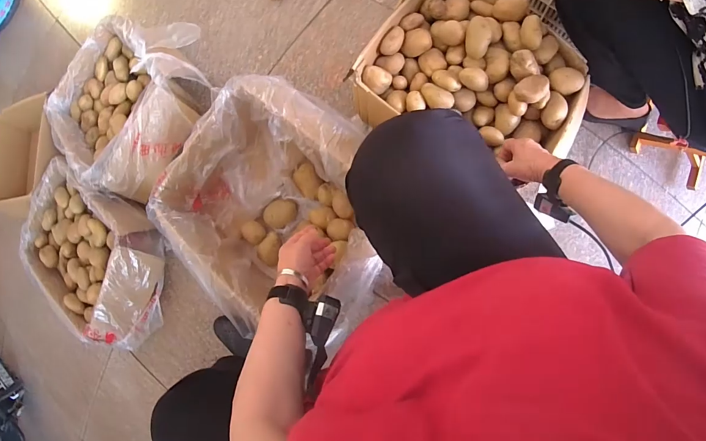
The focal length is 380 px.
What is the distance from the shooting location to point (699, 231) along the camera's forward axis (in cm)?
70.4

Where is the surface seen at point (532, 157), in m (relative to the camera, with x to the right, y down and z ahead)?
(0.279, -0.094, 0.532)

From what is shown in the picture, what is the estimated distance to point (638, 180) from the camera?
74.5 cm

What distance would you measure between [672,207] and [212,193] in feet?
3.87

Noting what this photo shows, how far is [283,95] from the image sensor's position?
26.30 inches

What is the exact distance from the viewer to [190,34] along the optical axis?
0.79 meters

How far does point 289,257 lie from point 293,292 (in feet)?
0.23

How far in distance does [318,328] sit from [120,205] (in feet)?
2.02

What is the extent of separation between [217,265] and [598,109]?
35.84 inches

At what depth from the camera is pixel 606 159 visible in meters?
0.76

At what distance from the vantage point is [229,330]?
2.765 ft

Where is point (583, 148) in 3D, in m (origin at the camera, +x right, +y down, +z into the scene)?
(0.557, -0.163, 0.772)

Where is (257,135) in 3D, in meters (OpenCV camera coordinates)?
(-0.219, -0.187, 0.813)

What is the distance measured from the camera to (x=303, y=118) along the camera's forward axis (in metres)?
0.64

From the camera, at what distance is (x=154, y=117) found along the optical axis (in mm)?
743

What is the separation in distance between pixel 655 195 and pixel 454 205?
0.78m

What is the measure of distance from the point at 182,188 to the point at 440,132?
60.1 cm

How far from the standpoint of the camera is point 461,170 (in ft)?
1.13
